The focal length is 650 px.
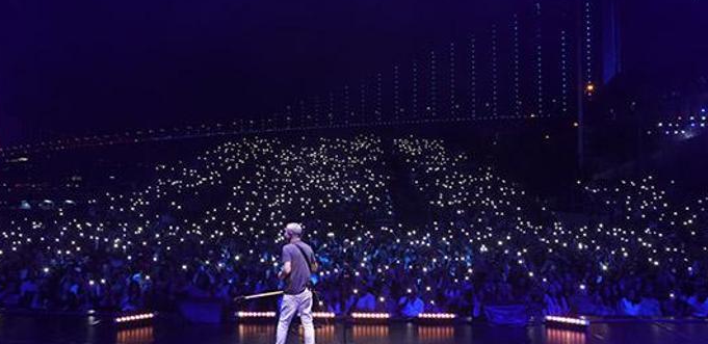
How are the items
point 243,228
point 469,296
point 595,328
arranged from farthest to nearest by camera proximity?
point 243,228 > point 469,296 > point 595,328

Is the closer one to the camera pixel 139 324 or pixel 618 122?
pixel 139 324

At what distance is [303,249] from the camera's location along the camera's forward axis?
704 cm

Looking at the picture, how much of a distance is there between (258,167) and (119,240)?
1453 cm

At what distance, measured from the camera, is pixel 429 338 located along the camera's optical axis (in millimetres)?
8391

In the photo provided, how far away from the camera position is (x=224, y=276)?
12621 millimetres

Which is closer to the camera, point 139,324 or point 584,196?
point 139,324

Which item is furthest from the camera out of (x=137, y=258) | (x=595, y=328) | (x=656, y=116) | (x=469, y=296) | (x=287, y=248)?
(x=656, y=116)

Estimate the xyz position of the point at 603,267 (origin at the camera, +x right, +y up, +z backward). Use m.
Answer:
(5.06, -1.94, -13.17)

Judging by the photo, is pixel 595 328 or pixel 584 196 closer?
pixel 595 328

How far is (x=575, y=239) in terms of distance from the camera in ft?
55.0

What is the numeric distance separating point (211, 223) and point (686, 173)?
20.6 metres

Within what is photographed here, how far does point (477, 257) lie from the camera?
1405 centimetres

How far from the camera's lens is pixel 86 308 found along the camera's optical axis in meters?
10.6

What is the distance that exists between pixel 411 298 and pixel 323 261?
4247 mm

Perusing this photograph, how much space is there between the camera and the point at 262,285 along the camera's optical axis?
11.8 m

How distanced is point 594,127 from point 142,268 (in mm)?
33173

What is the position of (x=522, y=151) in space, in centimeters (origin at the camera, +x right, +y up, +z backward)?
(987, 122, -3802)

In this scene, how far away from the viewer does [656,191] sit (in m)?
23.3

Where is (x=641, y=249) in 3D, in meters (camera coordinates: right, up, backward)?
(6.67, -1.81, -15.07)

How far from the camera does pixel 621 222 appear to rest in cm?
2016

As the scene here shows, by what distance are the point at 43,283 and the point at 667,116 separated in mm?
33307

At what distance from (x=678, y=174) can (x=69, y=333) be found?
27436mm
